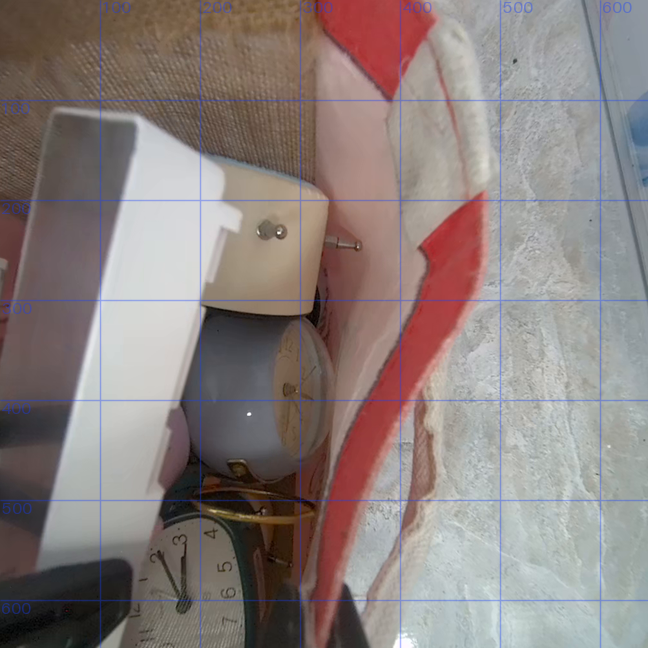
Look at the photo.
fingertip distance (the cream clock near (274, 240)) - 12.5 cm.
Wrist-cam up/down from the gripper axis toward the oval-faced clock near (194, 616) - Down.
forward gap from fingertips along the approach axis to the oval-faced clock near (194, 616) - 7.5 cm.
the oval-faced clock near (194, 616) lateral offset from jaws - 6.8 cm left.
